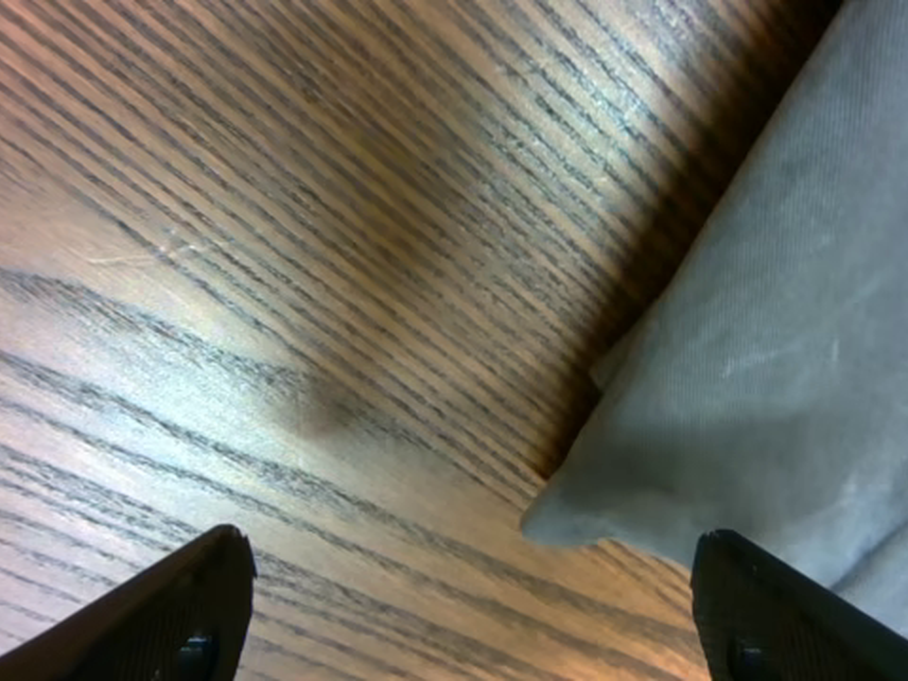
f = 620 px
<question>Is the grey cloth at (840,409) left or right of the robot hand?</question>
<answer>right</answer>
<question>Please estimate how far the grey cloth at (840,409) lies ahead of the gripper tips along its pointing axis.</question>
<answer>3.0 cm</answer>
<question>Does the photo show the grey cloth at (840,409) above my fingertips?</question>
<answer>yes</answer>
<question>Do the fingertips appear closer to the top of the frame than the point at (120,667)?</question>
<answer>yes</answer>
